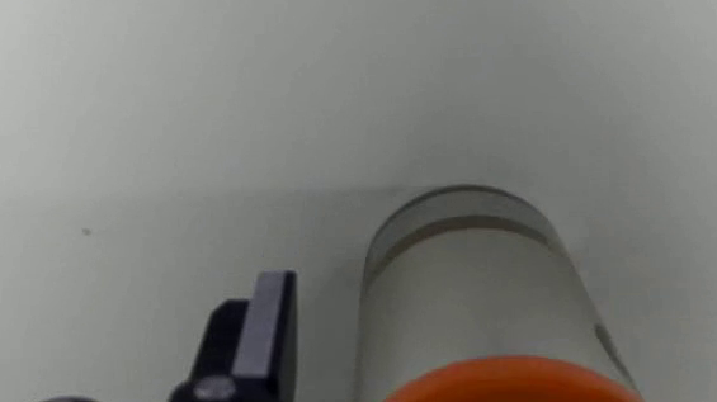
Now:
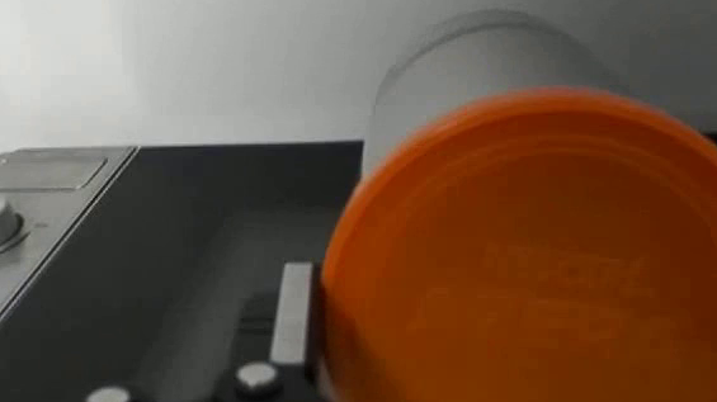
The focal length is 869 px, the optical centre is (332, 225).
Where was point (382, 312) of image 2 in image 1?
out of view
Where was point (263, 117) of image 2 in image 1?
out of view
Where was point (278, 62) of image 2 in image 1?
out of view
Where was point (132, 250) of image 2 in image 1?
out of view
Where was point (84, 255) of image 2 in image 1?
out of view
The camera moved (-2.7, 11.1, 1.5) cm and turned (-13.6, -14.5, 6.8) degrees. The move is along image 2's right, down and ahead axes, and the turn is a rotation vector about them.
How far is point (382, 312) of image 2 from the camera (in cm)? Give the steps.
Match in image 1: out of view, so can't triangulate
Depth by eye ≈ 15.3 cm
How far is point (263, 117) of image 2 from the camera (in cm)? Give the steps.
Match in image 1: out of view, so can't triangulate
Depth by eye ≈ 40.8 cm
